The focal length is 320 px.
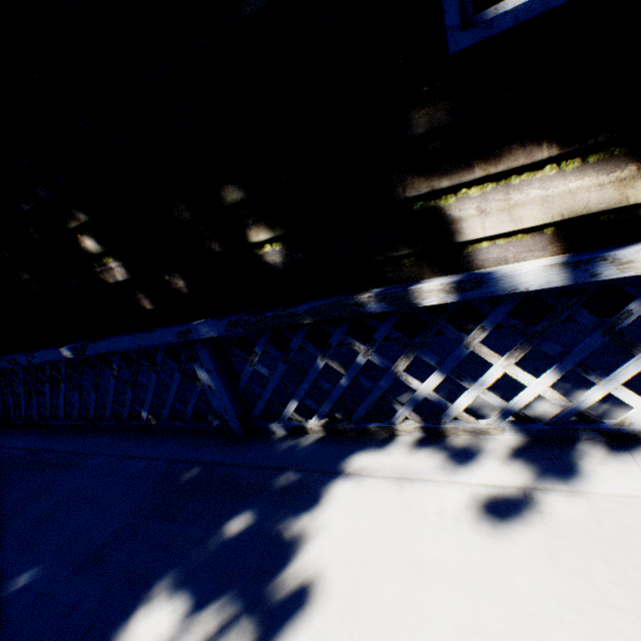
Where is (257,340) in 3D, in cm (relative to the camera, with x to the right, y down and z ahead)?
(-46, 14, 234)

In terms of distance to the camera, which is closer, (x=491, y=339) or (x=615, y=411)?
(x=615, y=411)

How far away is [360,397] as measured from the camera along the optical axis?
2.75 metres

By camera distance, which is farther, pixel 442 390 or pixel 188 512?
pixel 442 390

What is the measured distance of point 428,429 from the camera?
6.85 ft

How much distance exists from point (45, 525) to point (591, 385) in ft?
13.1

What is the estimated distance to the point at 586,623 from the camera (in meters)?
1.10

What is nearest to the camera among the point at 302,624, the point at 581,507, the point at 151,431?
the point at 302,624

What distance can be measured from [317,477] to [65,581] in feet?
5.13

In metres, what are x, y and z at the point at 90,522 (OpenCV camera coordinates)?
(-1.62, 1.43, 2.26)

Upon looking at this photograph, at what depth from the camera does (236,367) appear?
4.20 m

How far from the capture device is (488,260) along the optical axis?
1.52 metres

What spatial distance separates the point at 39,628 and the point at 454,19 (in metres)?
3.37

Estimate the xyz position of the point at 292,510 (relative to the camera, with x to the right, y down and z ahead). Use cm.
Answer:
(-16, 111, 187)

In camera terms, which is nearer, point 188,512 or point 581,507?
point 581,507

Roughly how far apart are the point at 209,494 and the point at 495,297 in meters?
2.17

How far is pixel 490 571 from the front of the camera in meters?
1.32

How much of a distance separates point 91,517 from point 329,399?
6.27 ft

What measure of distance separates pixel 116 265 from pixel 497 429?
9.31 feet

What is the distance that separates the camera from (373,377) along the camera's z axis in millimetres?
2996

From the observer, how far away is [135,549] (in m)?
1.93

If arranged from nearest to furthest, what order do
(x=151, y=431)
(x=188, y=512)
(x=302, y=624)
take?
(x=302, y=624) < (x=188, y=512) < (x=151, y=431)

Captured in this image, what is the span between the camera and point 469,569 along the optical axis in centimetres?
134
